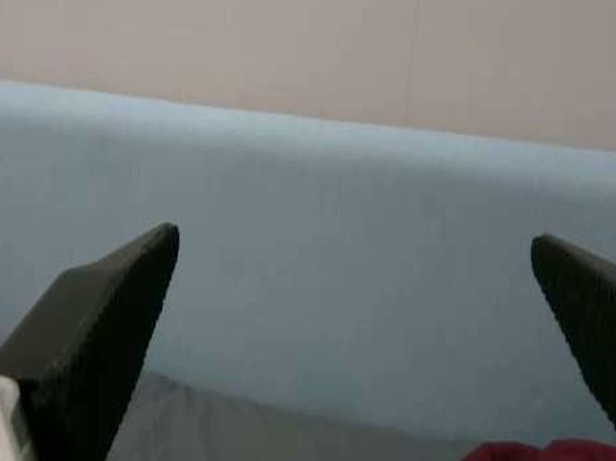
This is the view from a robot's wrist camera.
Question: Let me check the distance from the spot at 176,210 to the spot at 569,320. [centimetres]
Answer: That's roughly 37.5 centimetres.

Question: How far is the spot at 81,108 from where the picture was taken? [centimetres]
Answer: Its depth is about 42.7 centimetres.

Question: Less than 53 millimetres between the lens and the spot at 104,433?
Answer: nope

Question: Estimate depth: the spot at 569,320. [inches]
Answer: Somewhere near 4.2 inches.

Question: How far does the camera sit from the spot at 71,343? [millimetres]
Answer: It's about 76 millimetres away.

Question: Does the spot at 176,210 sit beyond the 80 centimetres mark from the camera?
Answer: nope

